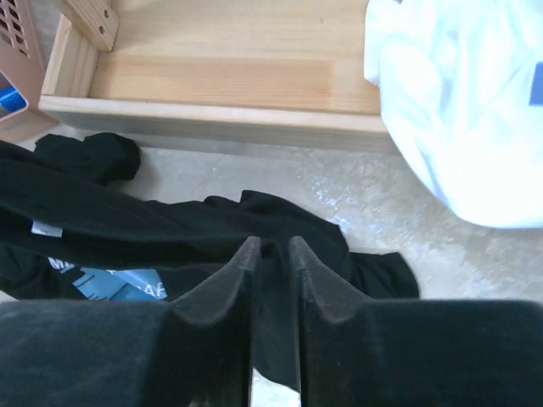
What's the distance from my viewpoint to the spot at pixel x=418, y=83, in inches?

11.1 in.

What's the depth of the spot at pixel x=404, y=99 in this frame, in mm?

280 mm.

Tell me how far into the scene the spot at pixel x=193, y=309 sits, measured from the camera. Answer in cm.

7.2 cm.

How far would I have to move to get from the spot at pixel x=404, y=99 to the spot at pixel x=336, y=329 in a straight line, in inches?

11.0 in.

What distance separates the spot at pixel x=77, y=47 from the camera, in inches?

14.3 in.

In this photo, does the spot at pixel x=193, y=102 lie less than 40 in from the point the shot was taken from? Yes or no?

Yes.

